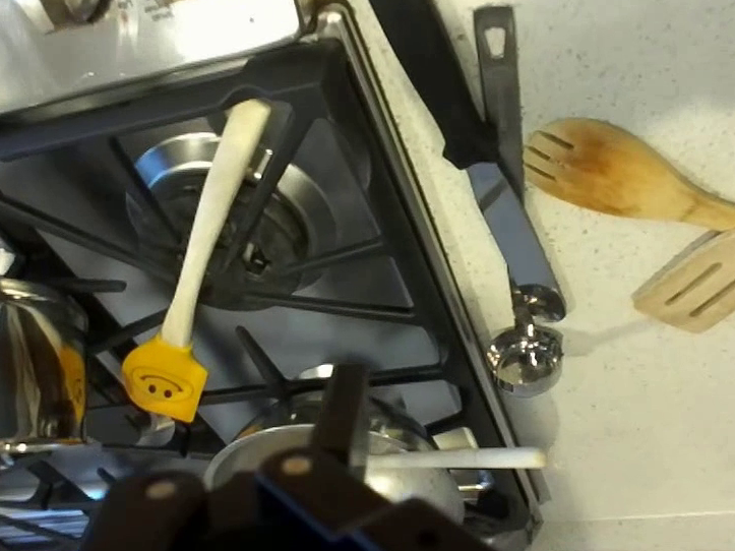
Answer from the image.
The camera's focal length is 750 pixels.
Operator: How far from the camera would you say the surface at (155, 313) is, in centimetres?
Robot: 55.4 cm
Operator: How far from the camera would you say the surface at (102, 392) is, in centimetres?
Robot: 64.9 cm
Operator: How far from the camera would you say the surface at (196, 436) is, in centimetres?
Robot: 68.4 cm
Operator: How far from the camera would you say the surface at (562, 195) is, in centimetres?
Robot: 46.1 cm
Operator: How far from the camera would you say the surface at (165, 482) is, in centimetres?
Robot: 10.8 cm
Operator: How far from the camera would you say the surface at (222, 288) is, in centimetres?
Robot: 53.4 cm
